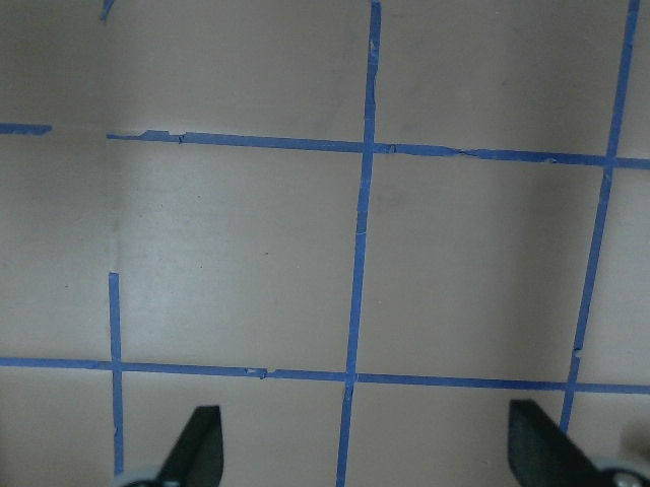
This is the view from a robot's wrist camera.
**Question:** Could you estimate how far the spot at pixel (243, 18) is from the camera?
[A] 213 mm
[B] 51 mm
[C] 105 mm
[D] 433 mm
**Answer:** D

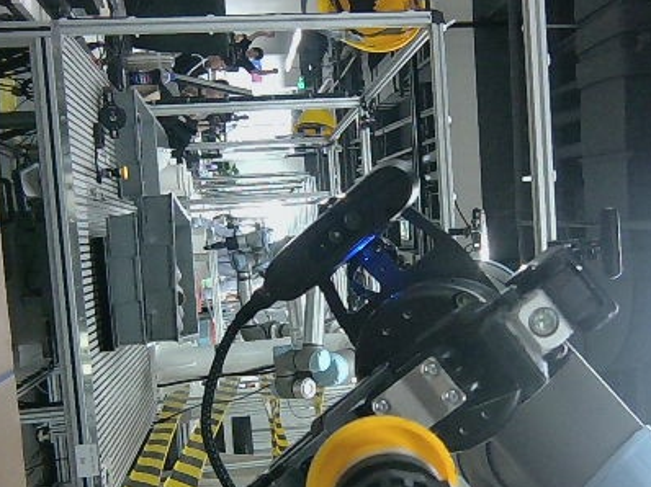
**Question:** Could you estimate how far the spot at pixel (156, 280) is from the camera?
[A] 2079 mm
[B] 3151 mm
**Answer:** A

